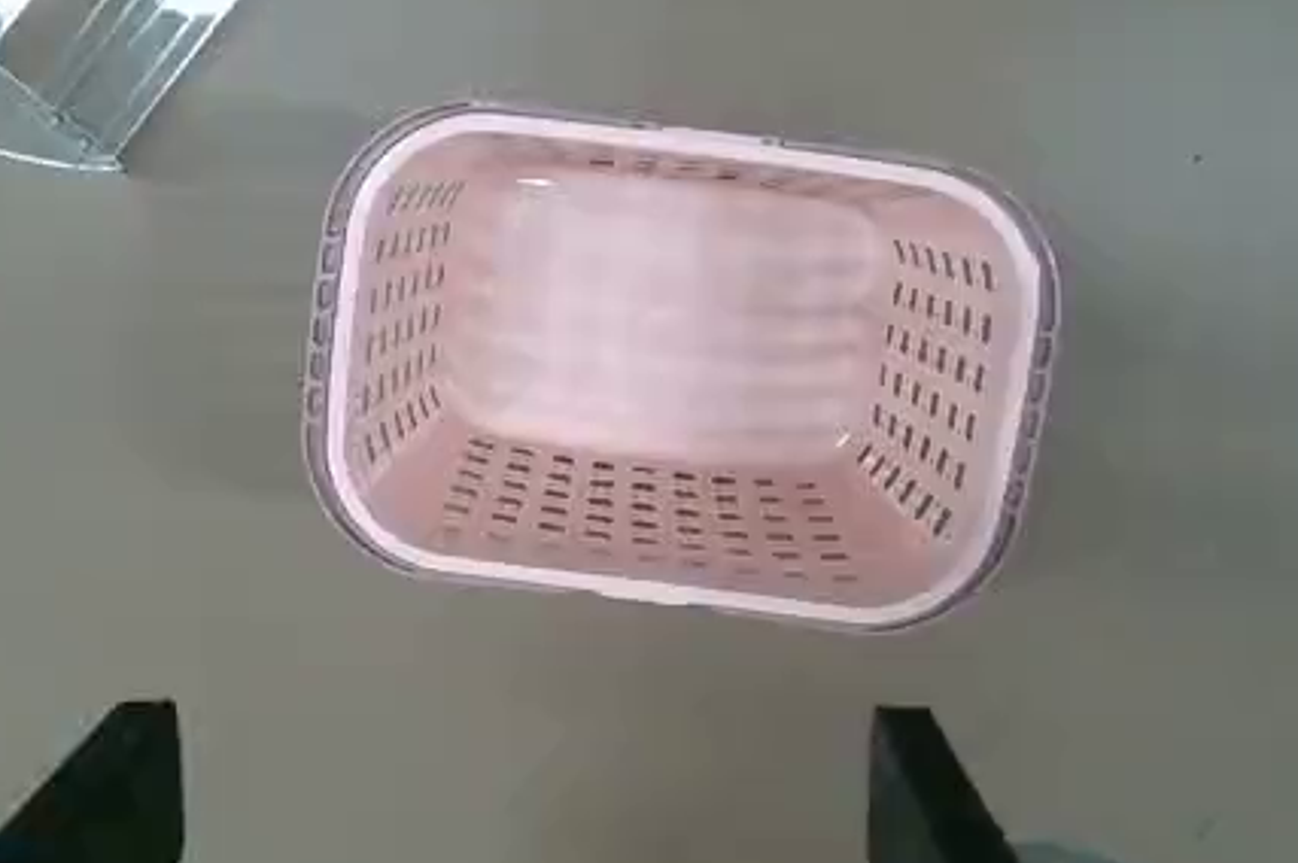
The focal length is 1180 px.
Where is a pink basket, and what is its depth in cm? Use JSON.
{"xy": [393, 329], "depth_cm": 54.4}
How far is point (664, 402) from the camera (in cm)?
65.6
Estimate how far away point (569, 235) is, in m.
0.642
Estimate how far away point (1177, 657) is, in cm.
68.2
